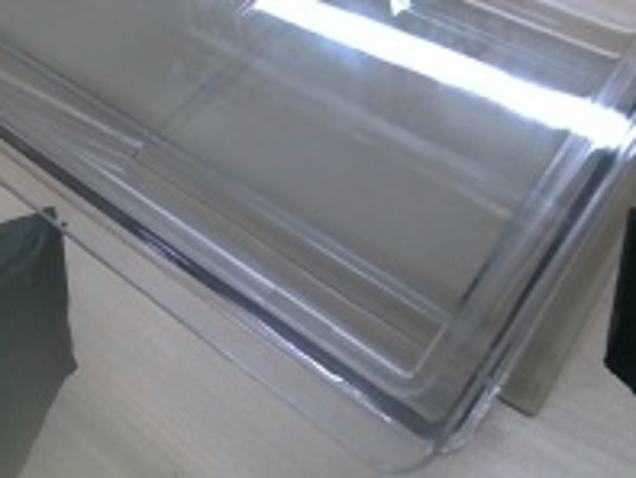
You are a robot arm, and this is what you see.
How much greater is the camera distance to the point at (82, 434) than to the point at (37, 276)?
=> 0.092 meters.
In this picture, how far from the camera is the point at (263, 457)?
=> 0.172 meters.
depth of the point at (266, 392)
=> 0.180 meters.
